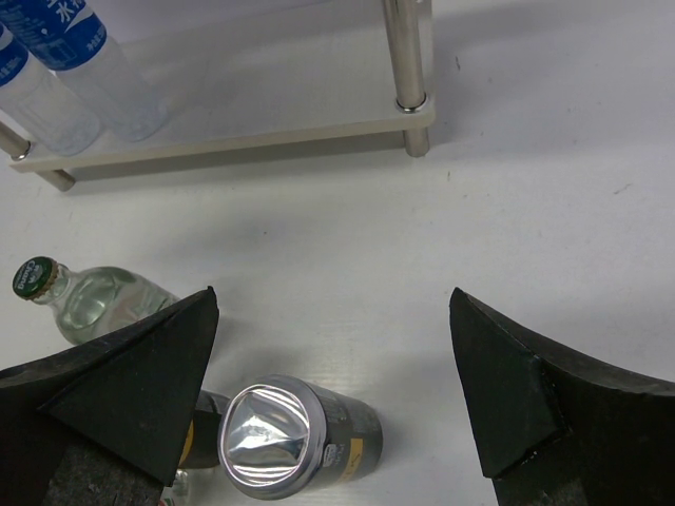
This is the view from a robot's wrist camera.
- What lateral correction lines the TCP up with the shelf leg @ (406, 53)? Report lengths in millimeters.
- Maybe 50 millimeters to the right.
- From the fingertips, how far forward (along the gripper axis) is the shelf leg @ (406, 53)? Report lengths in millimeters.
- 243 millimeters ahead.
